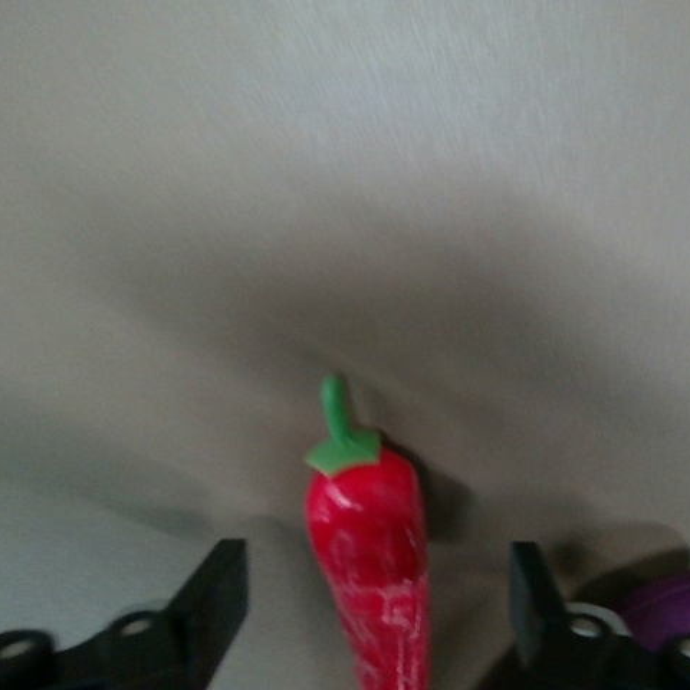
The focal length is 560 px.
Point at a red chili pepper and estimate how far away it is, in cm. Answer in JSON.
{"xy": [367, 521], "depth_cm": 13.8}
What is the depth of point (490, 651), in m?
0.18
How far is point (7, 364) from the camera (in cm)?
14.9
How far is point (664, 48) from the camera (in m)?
0.12
